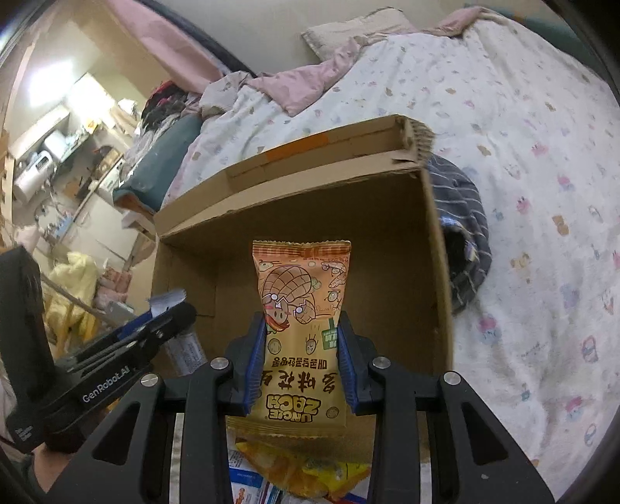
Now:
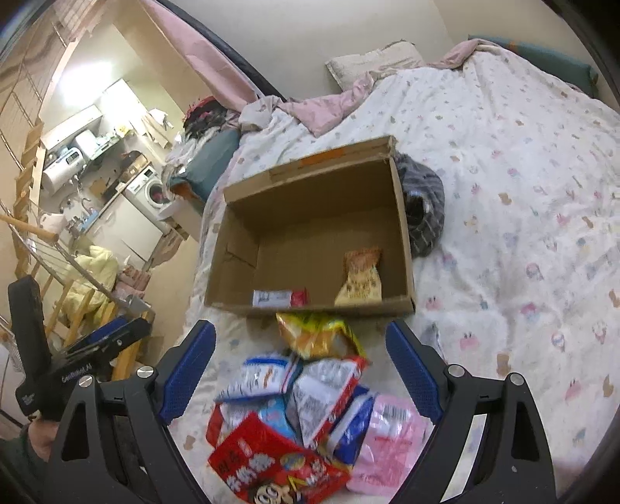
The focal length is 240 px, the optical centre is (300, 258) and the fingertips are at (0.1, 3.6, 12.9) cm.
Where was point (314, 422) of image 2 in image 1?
out of view
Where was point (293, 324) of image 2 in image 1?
[260, 454]
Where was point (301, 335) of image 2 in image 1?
[274, 464]
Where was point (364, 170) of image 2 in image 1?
[378, 186]
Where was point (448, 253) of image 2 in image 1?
[489, 315]
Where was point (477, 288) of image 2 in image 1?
[522, 372]
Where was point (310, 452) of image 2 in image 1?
out of view
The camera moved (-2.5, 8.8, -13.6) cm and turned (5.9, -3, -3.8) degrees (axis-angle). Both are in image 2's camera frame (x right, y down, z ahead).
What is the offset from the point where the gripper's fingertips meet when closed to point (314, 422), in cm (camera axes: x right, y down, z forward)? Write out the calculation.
In image 1: out of view, so can't triangulate
Depth by eye ≈ 18.2 cm
Right of the camera ≈ 1.3 cm
Down from the camera ≈ 15.1 cm
From the fingertips = (right, down, depth) − fingertips = (1.3, 15.1, 18.2) − (0.1, 3.6, 12.9) = (1.2, 11.5, 5.3) cm
If I closed now, would that point be between the fingertips? no
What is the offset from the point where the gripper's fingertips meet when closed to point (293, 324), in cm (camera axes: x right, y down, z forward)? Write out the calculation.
In image 1: (260, 454)
Lens distortion: too large to triangulate
Depth by eye ≈ 25.9 cm
Right of the camera ≈ -0.8 cm
Down from the camera ≈ 7.4 cm
From the fingertips = (right, down, depth) − fingertips = (-0.8, 7.4, 25.9) − (0.1, 3.6, 12.9) = (-0.9, 3.8, 13.0) cm
If I closed now, would that point be between the fingertips? no
